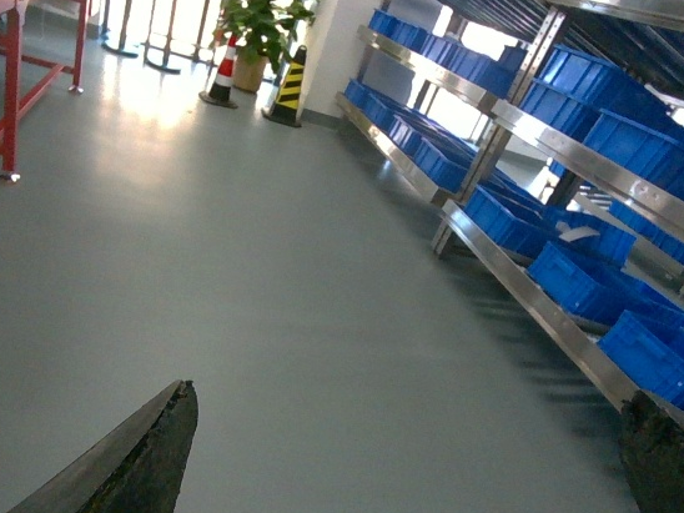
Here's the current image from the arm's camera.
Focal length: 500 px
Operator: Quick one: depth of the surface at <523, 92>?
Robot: Close to 98.5 inches.
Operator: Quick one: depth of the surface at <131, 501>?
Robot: Close to 3.0 inches.
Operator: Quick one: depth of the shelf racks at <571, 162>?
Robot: Close to 78.3 inches.
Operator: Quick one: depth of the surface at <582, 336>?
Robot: Close to 72.8 inches.
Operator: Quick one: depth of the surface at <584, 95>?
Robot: Close to 81.2 inches.
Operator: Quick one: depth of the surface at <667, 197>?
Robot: Close to 64.5 inches.
